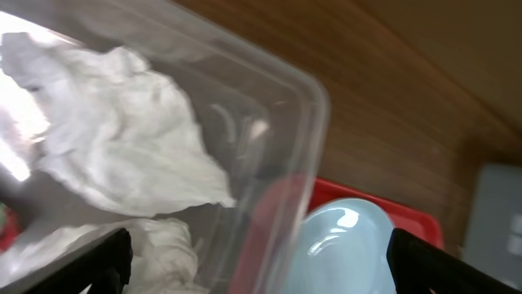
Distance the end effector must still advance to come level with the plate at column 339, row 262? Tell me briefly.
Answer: About 0.146 m along the axis.
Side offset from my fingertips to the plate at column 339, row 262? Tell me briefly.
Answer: Close to 0.092 m right.
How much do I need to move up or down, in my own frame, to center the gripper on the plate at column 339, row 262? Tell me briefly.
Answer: 0.182 m down in the wrist view.
